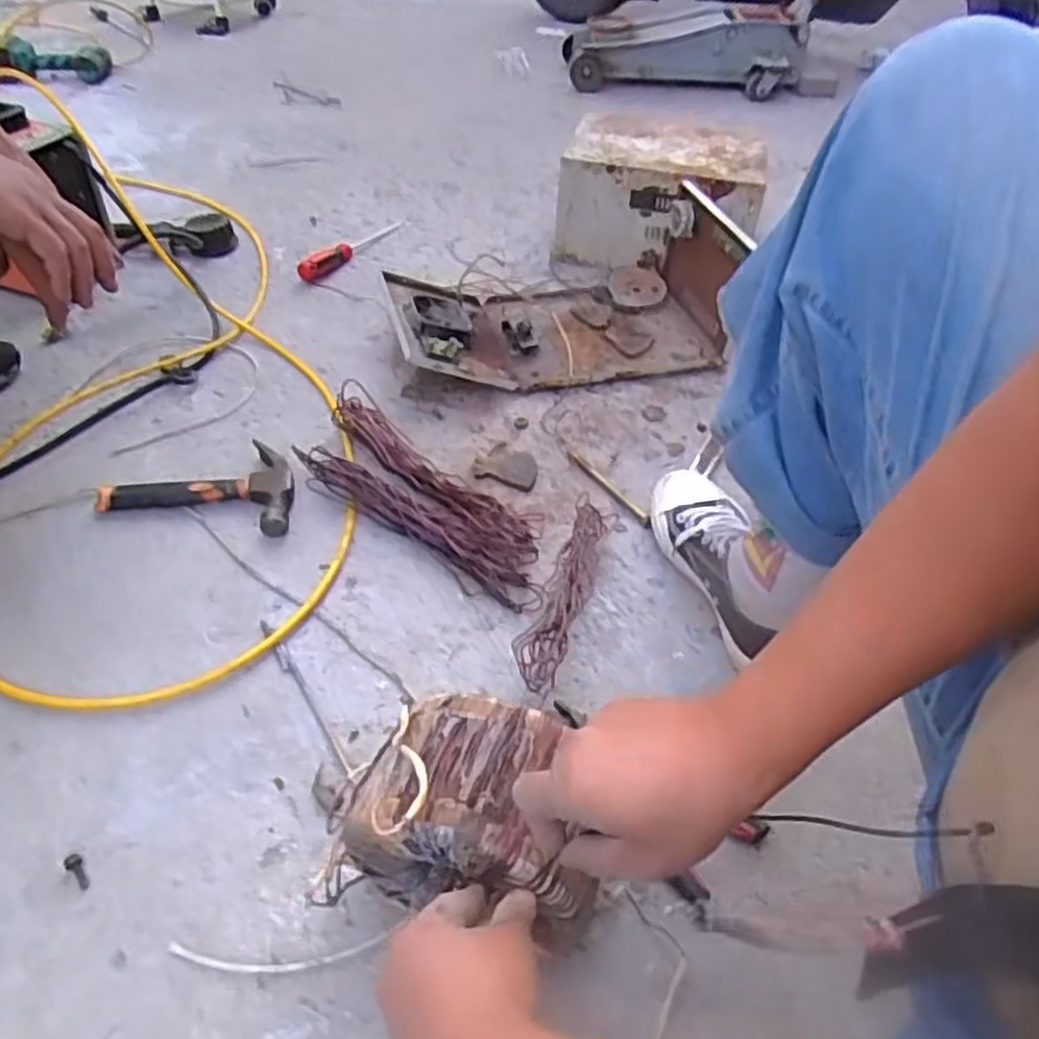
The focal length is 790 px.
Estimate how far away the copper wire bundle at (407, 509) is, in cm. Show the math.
Edge pixels: (312, 448), (523, 607)
Actual size across the line of sight ≈ 28.1 cm
Apparent size = sqrt((523 - 312)^2 + (607 - 448)^2) = 264 px
Depth = focal length * actual size / apparent size = 790 * 28.1 / 264 = 84.1 cm
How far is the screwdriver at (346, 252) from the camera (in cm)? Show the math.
Edge pixels: (298, 276), (402, 223)
Actual size across the line of sight ≈ 18.5 cm
Apparent size = sqrt((402 - 298)^2 + (276 - 223)^2) = 117 px
Depth = focal length * actual size / apparent size = 790 * 18.5 / 117 = 124.9 cm
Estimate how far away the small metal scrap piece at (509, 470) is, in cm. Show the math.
Edge pixels: (473, 462), (537, 480)
Actual size across the line of sight ≈ 7.6 cm
Apparent size = sqrt((537 - 473)^2 + (480 - 462)^2) = 66 px
Depth = focal length * actual size / apparent size = 790 * 7.6 / 66 = 91.0 cm
